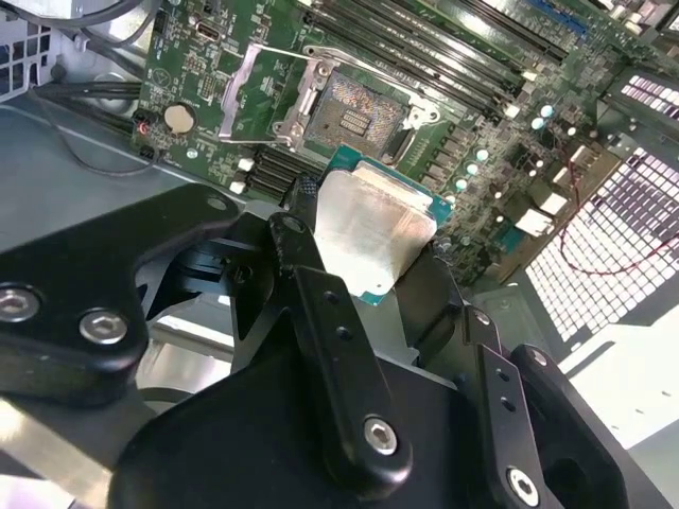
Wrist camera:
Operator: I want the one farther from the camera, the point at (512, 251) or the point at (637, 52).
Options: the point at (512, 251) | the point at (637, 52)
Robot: the point at (512, 251)
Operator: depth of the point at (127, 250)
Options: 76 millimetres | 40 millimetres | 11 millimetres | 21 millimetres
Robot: 76 millimetres
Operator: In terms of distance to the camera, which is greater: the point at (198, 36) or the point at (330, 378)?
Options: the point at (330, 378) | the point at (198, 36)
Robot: the point at (198, 36)
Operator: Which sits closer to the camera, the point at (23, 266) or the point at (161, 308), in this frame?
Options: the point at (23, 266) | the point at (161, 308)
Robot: the point at (23, 266)
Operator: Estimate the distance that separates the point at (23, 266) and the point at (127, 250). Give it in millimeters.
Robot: 16 millimetres
